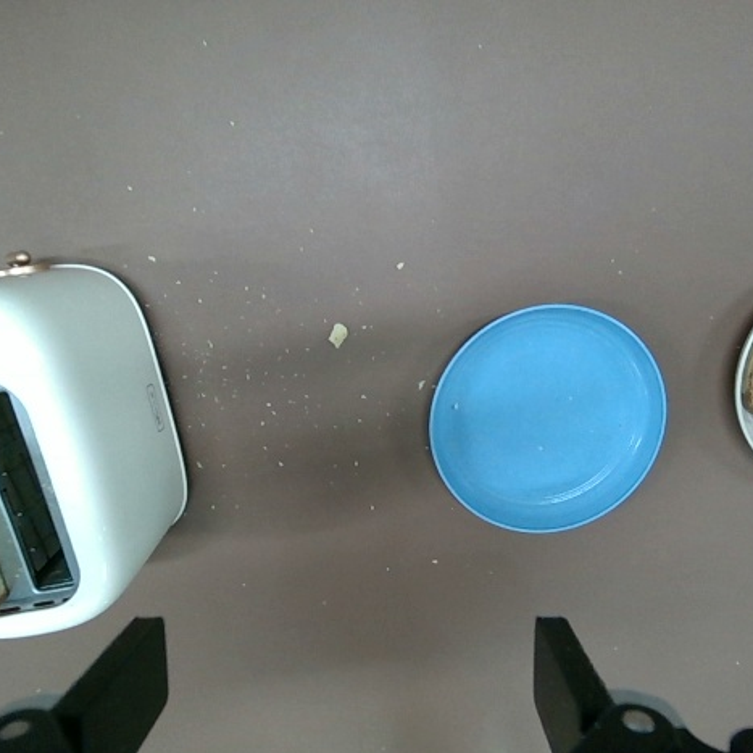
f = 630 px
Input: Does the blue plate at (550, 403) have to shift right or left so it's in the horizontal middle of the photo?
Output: Left
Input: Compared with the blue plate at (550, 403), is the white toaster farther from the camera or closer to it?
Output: Closer
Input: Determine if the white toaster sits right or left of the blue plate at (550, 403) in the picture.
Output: Left
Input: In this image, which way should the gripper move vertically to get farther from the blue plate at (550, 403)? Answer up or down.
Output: Down
